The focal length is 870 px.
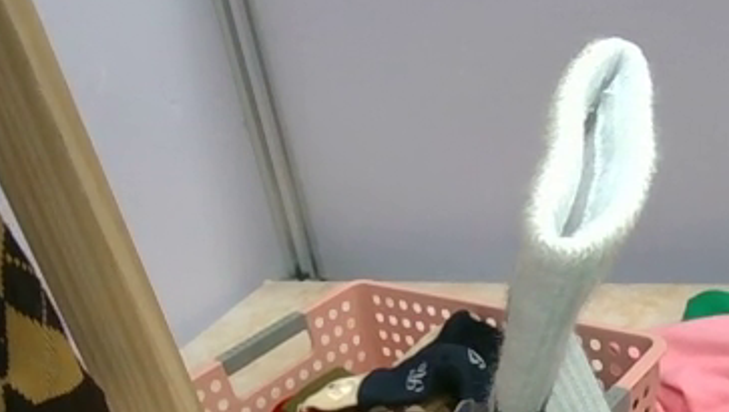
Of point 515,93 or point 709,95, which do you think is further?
point 515,93

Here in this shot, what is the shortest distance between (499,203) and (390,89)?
164 millimetres

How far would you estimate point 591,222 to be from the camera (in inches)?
3.75

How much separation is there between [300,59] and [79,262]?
1.942 feet

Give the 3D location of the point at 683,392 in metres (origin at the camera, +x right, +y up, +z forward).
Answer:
(0.210, -0.122, 0.540)

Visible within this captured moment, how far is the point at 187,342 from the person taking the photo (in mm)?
906

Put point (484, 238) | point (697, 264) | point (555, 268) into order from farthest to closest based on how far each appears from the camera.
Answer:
point (484, 238), point (697, 264), point (555, 268)

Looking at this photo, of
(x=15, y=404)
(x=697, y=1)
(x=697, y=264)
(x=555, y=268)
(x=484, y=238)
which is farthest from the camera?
(x=484, y=238)

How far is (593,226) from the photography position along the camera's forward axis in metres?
0.09

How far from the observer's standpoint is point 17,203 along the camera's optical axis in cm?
41.4

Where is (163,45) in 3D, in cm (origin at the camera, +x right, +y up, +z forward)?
(-18.9, 15.2, 90.9)

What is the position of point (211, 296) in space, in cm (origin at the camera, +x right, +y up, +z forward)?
(-15.7, -9.8, 94.7)

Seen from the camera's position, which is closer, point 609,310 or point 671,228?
point 609,310

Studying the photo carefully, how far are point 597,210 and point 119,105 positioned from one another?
800mm

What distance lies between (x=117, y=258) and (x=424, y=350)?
0.27 metres

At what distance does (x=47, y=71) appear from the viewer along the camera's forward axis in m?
0.39

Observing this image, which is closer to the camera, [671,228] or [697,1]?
[697,1]

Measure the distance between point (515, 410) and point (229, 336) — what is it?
80.6cm

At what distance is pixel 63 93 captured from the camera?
0.39 meters

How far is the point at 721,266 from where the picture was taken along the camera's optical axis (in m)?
0.82

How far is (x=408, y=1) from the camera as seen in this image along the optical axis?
887 mm

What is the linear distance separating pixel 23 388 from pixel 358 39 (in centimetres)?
64.6

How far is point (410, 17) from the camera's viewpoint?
89.3 cm
